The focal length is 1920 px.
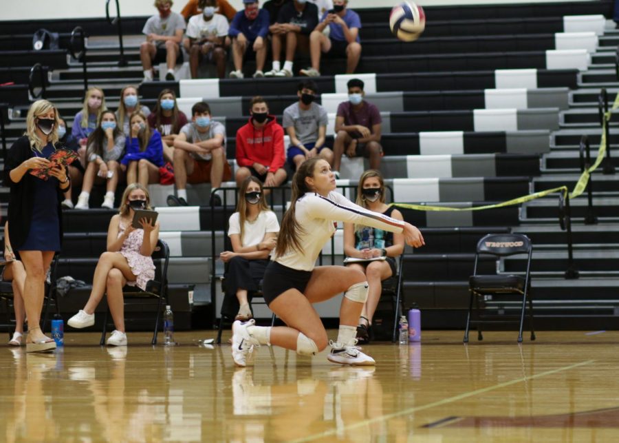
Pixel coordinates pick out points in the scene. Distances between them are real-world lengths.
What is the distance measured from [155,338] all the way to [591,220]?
484 centimetres

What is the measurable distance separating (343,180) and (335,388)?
9.26 metres

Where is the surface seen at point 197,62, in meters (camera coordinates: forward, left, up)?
(21.60, 1.26, 1.79)

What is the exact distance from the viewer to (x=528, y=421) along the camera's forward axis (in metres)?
6.49

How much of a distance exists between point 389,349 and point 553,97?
7817 millimetres

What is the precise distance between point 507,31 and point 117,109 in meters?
5.26

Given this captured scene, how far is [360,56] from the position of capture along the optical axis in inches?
864

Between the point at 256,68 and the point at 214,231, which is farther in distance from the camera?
the point at 256,68

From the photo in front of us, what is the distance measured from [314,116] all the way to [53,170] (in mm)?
6145

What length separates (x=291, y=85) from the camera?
68.2 feet

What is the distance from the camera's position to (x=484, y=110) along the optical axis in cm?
1954

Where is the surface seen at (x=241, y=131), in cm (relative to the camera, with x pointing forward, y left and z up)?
(1810, 64, 85)

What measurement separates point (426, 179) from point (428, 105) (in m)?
2.44

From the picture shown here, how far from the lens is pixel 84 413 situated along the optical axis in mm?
7054

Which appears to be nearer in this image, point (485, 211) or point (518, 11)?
point (485, 211)

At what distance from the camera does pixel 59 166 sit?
12.7 m

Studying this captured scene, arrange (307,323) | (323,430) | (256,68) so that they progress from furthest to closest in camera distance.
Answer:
(256,68), (307,323), (323,430)

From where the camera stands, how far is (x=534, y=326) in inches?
619

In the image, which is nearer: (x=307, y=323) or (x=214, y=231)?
(x=307, y=323)

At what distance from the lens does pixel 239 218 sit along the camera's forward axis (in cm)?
1490

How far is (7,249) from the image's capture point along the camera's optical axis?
47.4 feet

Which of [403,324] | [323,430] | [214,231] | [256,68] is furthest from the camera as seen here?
[256,68]

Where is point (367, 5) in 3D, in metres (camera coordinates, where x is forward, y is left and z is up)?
(24.32, -0.74, 2.73)
